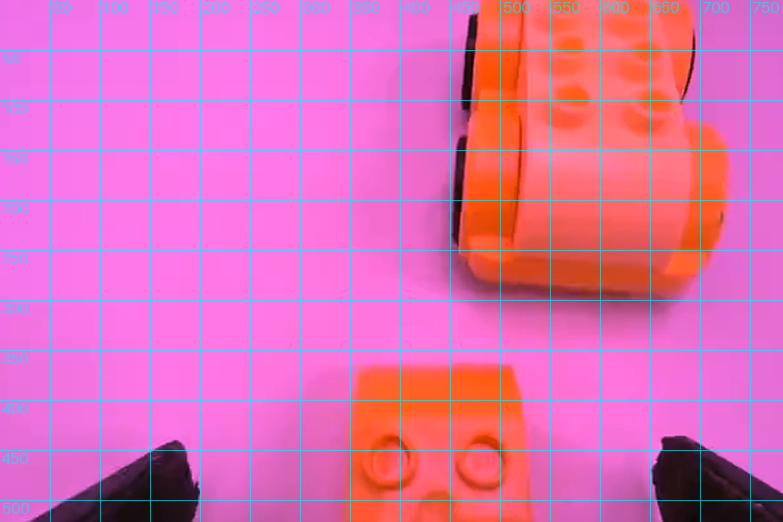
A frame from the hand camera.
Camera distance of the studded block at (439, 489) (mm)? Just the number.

87

